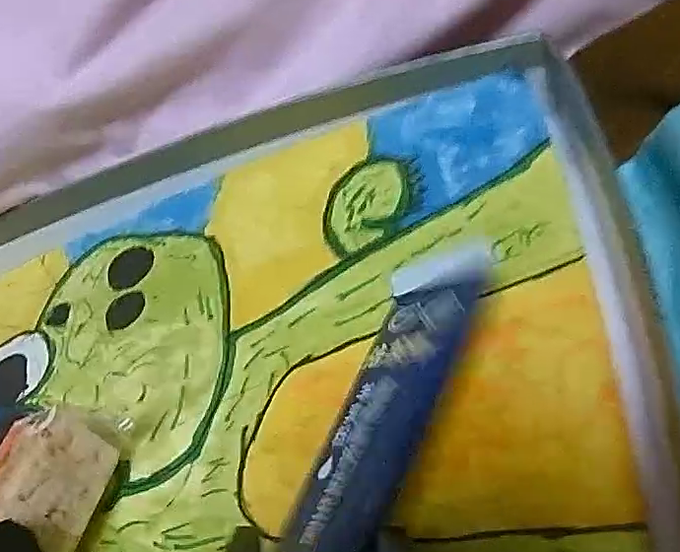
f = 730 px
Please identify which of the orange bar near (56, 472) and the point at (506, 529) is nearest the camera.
The point at (506, 529)
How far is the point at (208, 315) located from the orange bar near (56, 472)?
Around 8.3 centimetres
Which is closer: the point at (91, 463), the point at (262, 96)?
The point at (91, 463)
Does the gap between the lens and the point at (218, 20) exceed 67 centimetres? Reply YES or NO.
NO
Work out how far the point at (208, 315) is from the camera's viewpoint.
Around 26.6 centimetres
